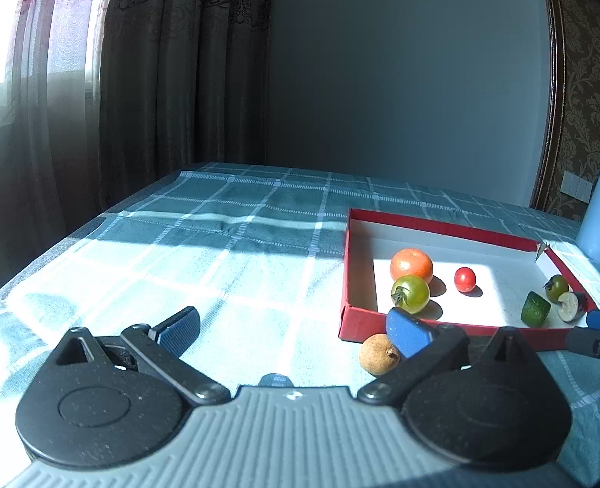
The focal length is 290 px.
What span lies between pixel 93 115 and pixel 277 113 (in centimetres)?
85.3

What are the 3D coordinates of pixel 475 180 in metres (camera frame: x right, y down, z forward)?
(0.720, -0.254, 0.988)

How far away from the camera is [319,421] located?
5.1 cm

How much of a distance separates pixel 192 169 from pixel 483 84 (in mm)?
1087

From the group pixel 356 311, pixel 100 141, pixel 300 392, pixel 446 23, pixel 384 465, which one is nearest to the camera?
pixel 384 465

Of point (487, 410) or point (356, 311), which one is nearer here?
point (487, 410)

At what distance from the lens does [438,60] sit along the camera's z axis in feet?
2.80

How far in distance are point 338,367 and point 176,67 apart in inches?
33.09

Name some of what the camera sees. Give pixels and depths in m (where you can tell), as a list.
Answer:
- teal checked cloth (225, 234): 0.329 m
- pale blue container (596, 219)
- tray (363, 322): 0.190 m
- brown longan (378, 353): 0.168 m

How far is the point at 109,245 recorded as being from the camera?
28.6cm

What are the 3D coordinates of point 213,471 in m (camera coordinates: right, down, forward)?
(-0.015, 0.040, 0.036)

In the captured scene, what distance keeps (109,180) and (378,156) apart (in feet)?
3.27

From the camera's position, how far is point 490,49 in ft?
2.40

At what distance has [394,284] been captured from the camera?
0.23m

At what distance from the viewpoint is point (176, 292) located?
231mm

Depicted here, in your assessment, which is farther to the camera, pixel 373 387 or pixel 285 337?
pixel 285 337

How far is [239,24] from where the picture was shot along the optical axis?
0.88 metres

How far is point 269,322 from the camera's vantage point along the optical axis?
0.21 meters
